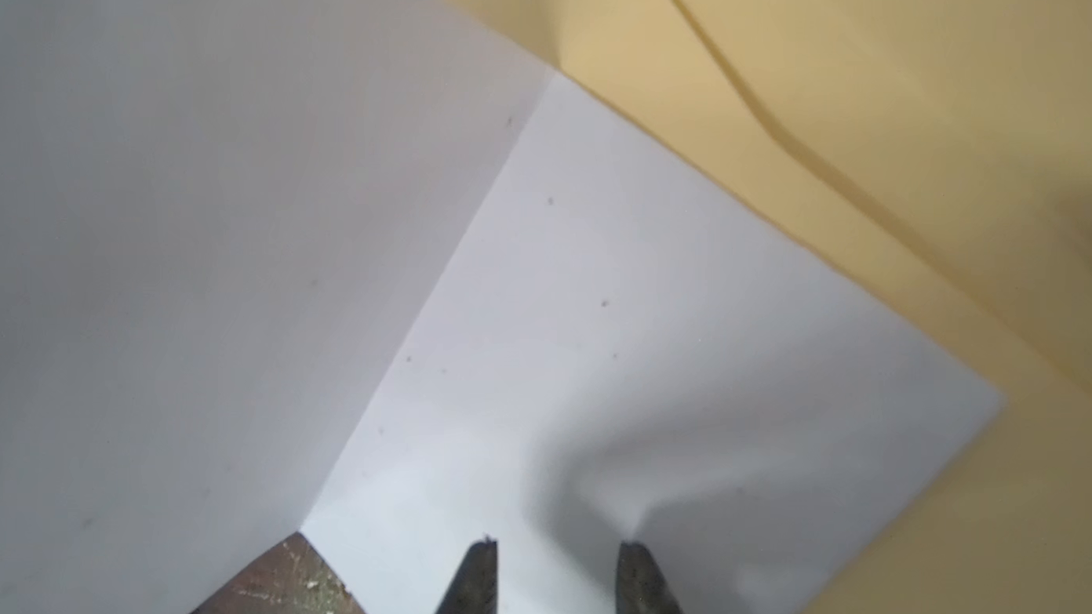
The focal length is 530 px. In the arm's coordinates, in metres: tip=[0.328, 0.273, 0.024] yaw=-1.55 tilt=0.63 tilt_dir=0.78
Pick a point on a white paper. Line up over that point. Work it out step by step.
White paper: at (645, 376)
Where the gripper would land: (585, 532)
Gap right in the picture ≈ 0.013 m
Gap up in the picture ≈ 0.031 m
Picture right, in the arm's axes = (cos(yaw), sin(yaw)) = (cos(-1.55), sin(-1.55)) = (0.021, -1.000)
Picture up, in the arm's axes = (-sin(yaw), cos(yaw)) = (1.000, 0.021)
Move = gap right · picture right + gap up · picture up = 0.013 · (0.021, -1.000) + 0.031 · (1.000, 0.021) = (0.031, -0.012) m
Goal = tip + move = (0.328, 0.273) + (0.031, -0.012) = (0.359, 0.261) m
Length of the move = √(0.031² + (-0.012)²) = 0.033 m
Lined up already (within 0.02 m)? 0.033 ≥ 0.02, so no
